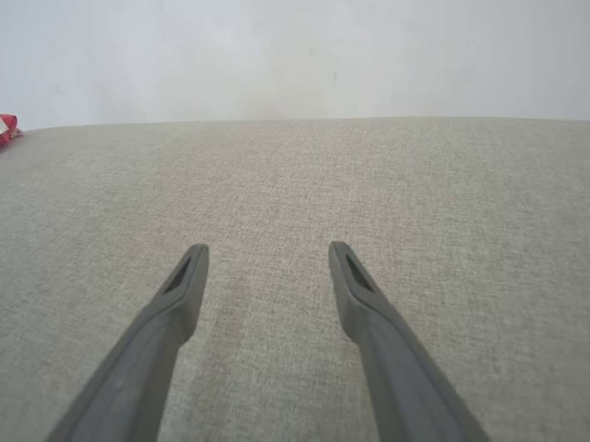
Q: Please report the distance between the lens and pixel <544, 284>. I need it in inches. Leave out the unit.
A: 4.8
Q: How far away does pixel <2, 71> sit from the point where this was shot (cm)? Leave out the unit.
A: 59.6
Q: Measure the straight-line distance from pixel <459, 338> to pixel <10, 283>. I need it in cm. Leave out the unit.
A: 21.3
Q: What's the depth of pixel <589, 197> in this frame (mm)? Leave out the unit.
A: 165
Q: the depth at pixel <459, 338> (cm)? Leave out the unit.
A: 10.9
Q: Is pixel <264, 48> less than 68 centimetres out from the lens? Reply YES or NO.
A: YES.
